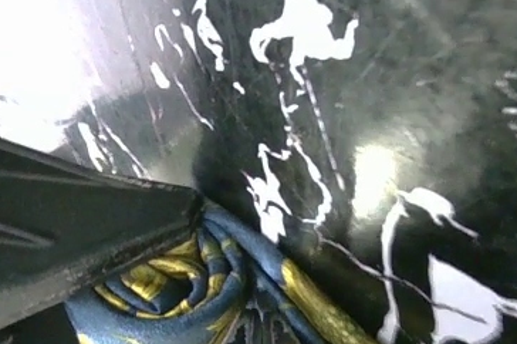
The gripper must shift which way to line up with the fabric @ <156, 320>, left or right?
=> left
